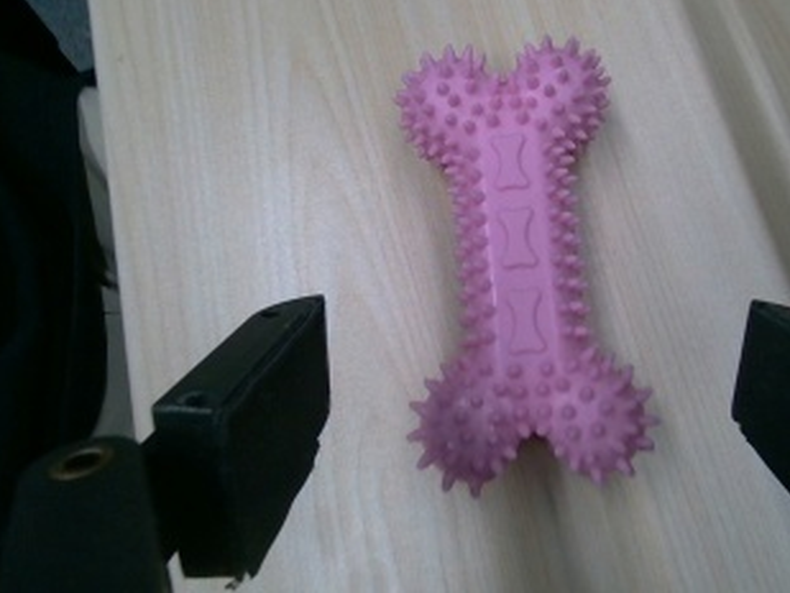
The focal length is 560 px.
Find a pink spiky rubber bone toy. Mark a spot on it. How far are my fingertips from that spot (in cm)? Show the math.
Where the fingertips would meet: at (521, 318), depth ≈ 11.2 cm
Pink spiky rubber bone toy: at (502, 126), depth ≈ 14.9 cm
Forward = object depth − fingertip depth = 14.9 − 11.2 = 3.7 cm
Right of the fingertips ≈ -0.2 cm
Down from the fingertips ≈ -4.9 cm
Straight-line distance = √(forward² + right² + down²) = √(3.7² + (-0.2)² + (-4.9)²) = 6.1 cm
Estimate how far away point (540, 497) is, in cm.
15.0
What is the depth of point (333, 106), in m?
0.182
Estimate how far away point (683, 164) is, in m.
0.169
